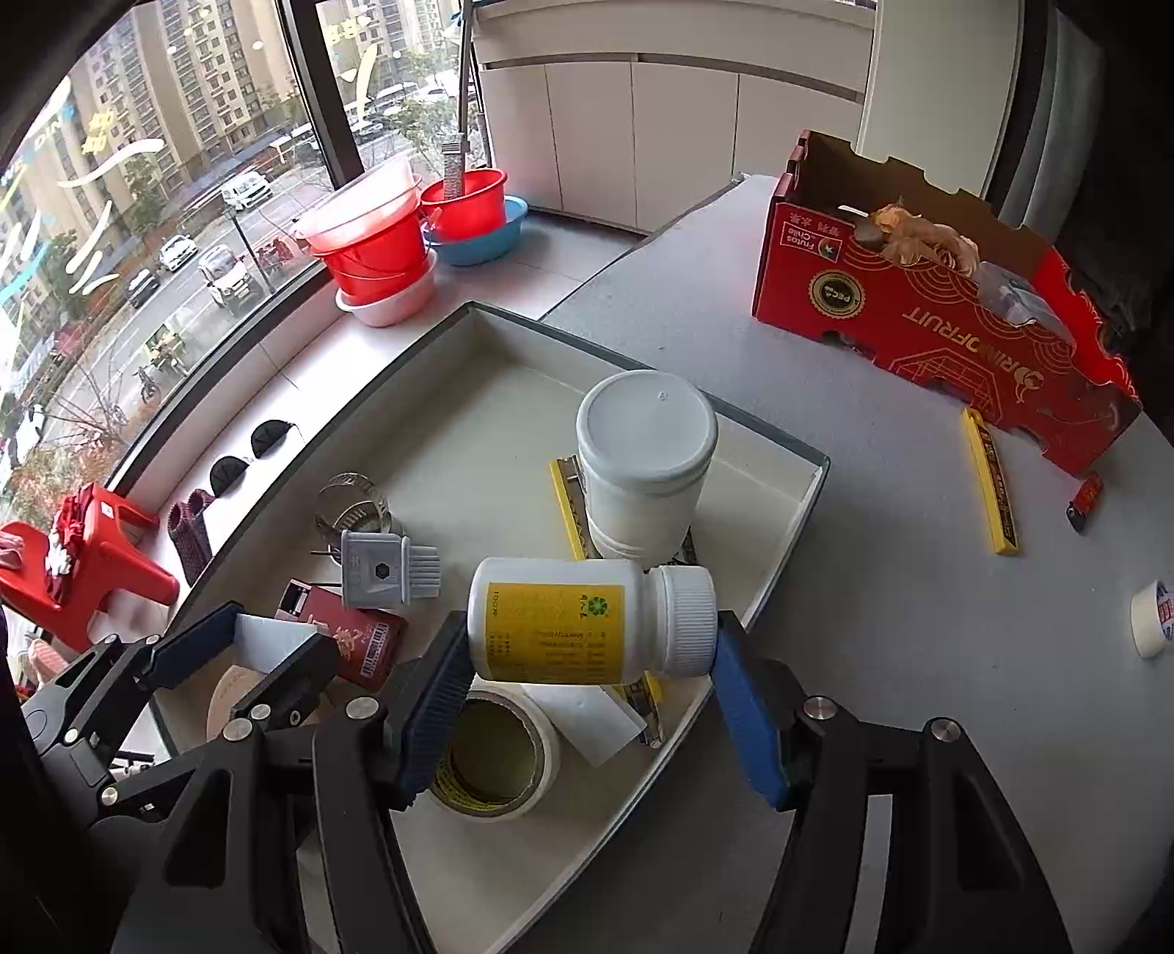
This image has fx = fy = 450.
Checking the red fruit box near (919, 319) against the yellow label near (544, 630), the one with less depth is the yellow label.
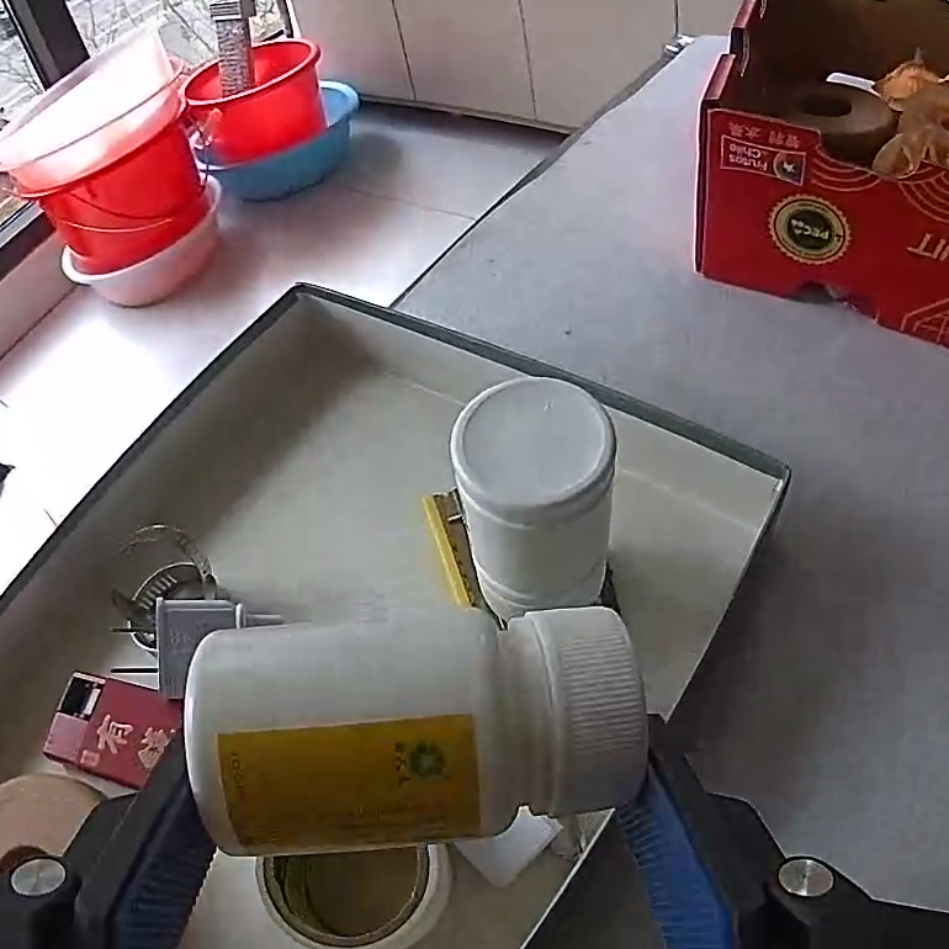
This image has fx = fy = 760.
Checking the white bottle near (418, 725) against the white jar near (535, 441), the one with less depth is the white bottle.
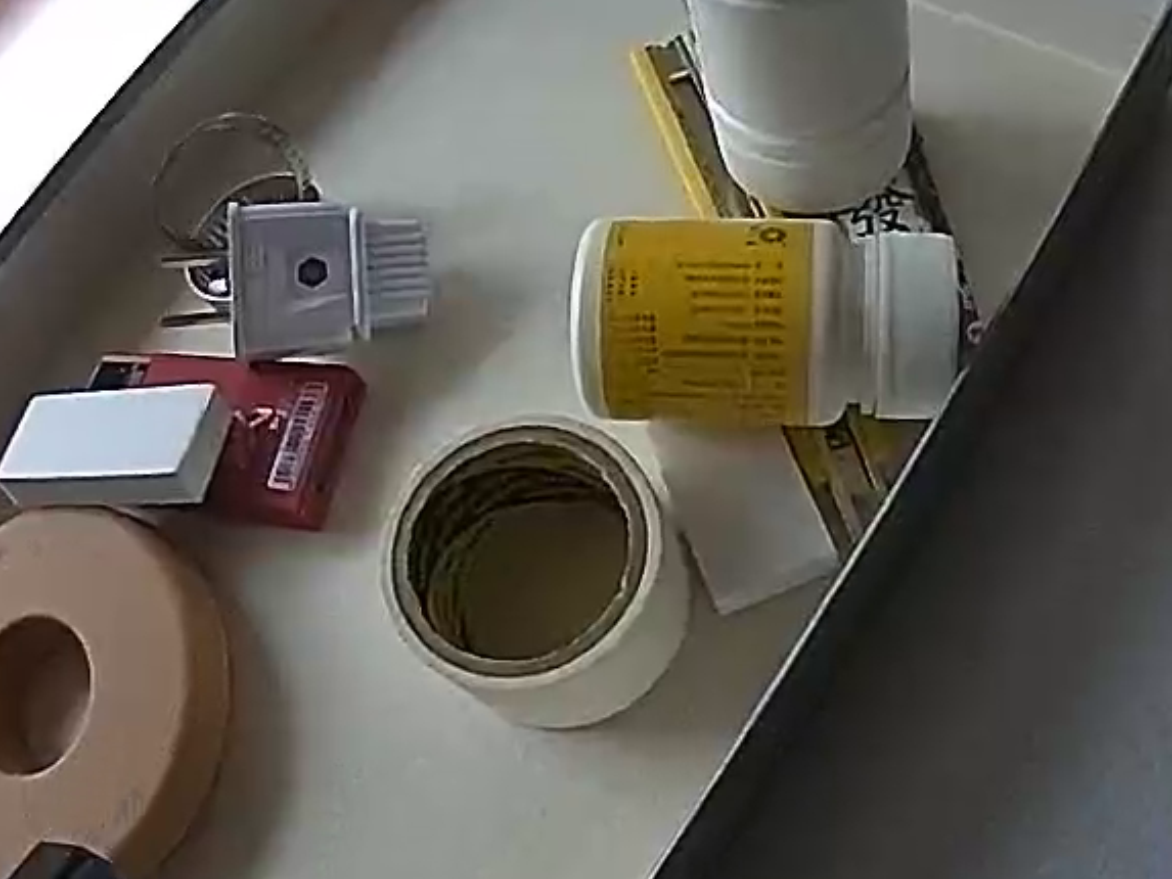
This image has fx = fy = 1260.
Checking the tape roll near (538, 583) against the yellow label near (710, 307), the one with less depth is the yellow label.
